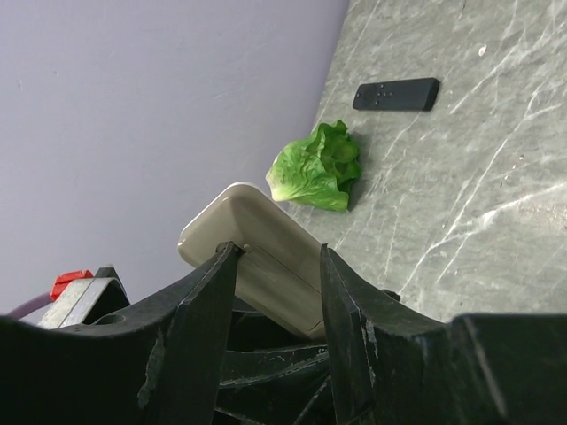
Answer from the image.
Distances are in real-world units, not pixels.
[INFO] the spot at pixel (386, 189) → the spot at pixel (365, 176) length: 5 centimeters.
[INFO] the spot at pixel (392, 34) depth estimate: 50 centimeters.
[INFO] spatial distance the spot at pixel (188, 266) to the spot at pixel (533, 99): 57 centimeters.
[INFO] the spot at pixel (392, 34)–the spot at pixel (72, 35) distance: 47 centimeters.
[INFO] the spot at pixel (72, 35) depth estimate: 52 centimeters.
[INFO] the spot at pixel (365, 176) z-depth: 49 centimeters.
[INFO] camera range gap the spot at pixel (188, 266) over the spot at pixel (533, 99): 35 centimeters.
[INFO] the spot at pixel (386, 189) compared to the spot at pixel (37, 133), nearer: The spot at pixel (386, 189).
